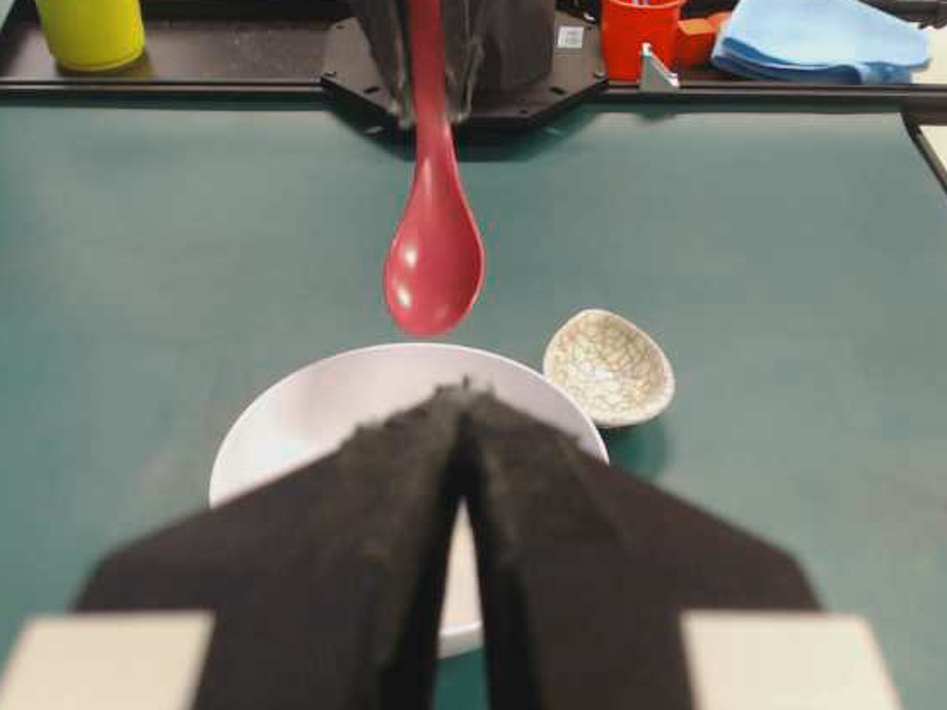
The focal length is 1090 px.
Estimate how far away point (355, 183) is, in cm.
66.7
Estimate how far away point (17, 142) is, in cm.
69.4
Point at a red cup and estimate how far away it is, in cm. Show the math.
Position in the image: (640, 23)
Endpoints: (601, 30), (678, 30)
Span in pixels = 678 - 601 = 77 px
Actual span ≈ 5.4 cm
Depth = focal length × actual span / span in pixels = 1090 × 5.4 / 77 = 76.4 cm
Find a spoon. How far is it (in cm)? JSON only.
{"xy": [432, 258], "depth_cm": 25.7}
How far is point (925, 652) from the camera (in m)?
0.407
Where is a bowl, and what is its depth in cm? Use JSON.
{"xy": [294, 424], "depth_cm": 47.1}
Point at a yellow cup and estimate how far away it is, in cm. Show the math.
Position in the image: (91, 19)
Endpoints: (41, 25), (144, 25)
Span in pixels = 144 - 41 = 103 px
Actual span ≈ 7.1 cm
Depth = focal length × actual span / span in pixels = 1090 × 7.1 / 103 = 75.1 cm
